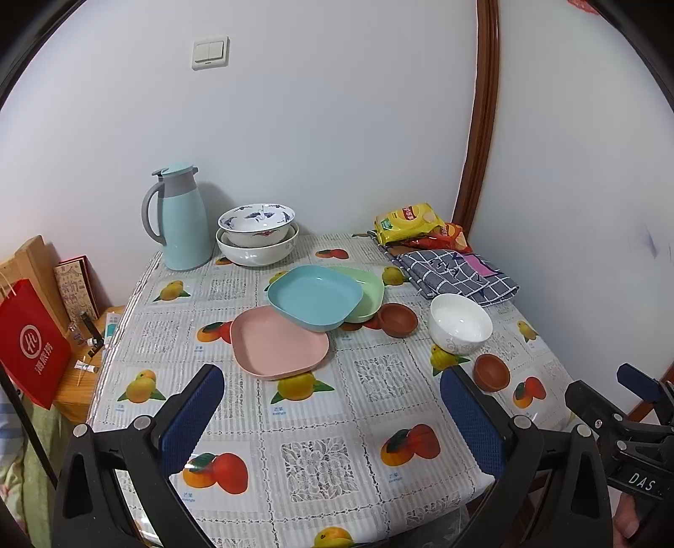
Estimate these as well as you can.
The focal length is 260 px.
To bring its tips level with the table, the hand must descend 0.209 metres.
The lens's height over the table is 0.316 metres.
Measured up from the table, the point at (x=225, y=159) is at 0.223 metres.
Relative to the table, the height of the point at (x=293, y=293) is 0.037 metres.
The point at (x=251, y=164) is 0.202 metres above the table.
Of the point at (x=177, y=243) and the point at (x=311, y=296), the point at (x=311, y=296) is lower.
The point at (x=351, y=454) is 0.000 metres above the table.
